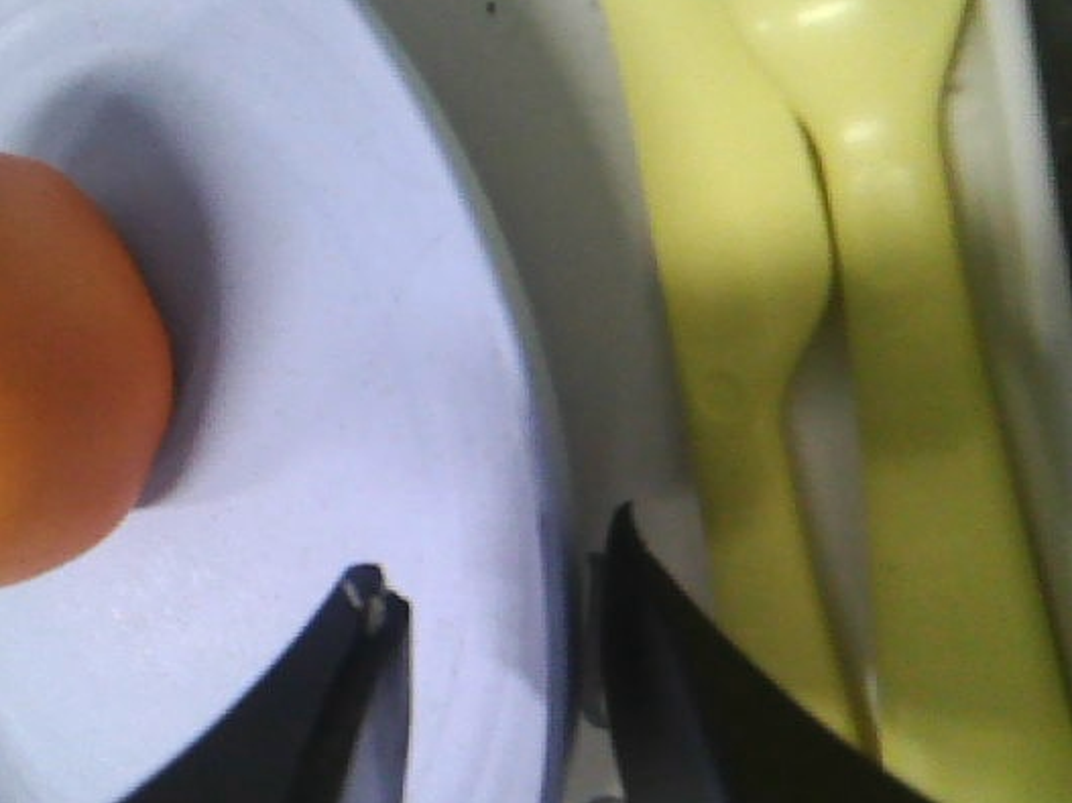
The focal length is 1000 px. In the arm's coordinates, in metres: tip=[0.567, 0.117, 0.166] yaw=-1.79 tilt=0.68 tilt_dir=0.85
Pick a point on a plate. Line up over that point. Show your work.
Plate: pixel (163, 47)
Where the gripper would land: (532, 622)
Offset right in the picture ≈ -0.075 m
Offset up in the picture ≈ 0.082 m
Picture right, in the arm's axes = (cos(yaw), sin(yaw)) = (cos(-1.79), sin(-1.79)) = (-0.217, -0.976)
Picture up, in the arm's axes = (-sin(yaw), cos(yaw)) = (0.976, -0.217)
Move = offset right · picture right + offset up · picture up = -0.075 · (-0.217, -0.976) + 0.082 · (0.976, -0.217) = (0.096, 0.055) m
Target = tip + move = (0.567, 0.117) + (0.096, 0.055) = (0.663, 0.172) m
Distance to move = √(0.096² + 0.055²) = 0.111 m
Lined up before moving (within 0.02 m)? 0.111 ≥ 0.02, so no
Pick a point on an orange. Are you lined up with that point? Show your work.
Orange: pixel (5, 375)
Where the gripper would land: (532, 622)
Offset right in the picture ≈ -0.065 m
Offset up in the picture ≈ 0.031 m
Picture right, in the arm's axes = (cos(yaw), sin(yaw)) = (cos(-1.79), sin(-1.79)) = (-0.217, -0.976)
Picture up, in the arm's axes = (-sin(yaw), cos(yaw)) = (0.976, -0.217)
Move = offset right · picture right + offset up · picture up = -0.065 · (-0.217, -0.976) + 0.031 · (0.976, -0.217) = (0.044, 0.057) m
Target = tip + move = (0.567, 0.117) + (0.044, 0.057) = (0.611, 0.174) m
Distance to move = √(0.044² + 0.057²) = 0.072 m
Lined up (within 0.02 m)? 0.072 ≥ 0.02, so no
